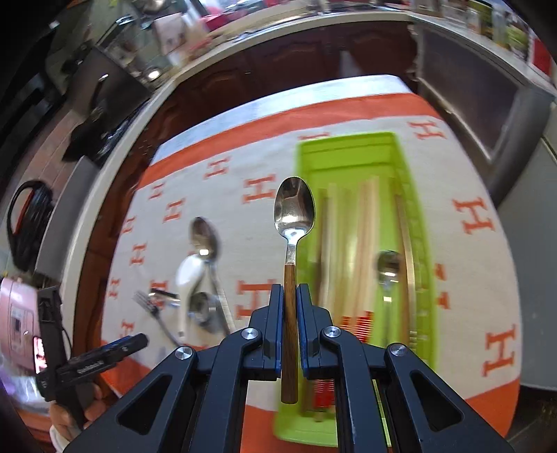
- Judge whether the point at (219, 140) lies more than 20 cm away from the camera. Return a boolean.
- True
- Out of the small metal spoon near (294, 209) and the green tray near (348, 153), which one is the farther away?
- The green tray.
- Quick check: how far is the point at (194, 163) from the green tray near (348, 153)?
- 30.9 cm.
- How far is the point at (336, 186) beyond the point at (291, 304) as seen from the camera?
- 13.8 cm.
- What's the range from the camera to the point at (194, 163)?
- 38.8 cm.
